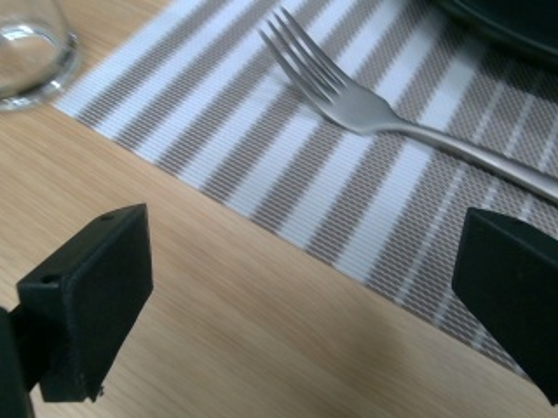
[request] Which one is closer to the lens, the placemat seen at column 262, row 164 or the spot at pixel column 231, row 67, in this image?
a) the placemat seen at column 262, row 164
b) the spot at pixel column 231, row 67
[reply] a)
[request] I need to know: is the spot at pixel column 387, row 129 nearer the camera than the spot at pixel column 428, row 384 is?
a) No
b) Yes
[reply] a)
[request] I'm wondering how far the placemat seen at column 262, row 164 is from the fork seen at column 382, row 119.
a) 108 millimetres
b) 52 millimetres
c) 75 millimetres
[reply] b)
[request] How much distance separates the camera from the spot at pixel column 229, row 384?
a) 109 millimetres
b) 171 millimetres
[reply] a)
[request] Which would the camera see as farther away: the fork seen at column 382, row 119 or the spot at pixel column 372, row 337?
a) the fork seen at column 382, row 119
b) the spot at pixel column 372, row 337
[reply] a)
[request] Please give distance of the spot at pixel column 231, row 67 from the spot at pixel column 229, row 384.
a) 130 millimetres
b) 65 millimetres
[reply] a)
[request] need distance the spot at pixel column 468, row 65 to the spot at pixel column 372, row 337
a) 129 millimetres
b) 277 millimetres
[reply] a)
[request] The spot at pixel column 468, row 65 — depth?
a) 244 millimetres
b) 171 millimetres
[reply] b)
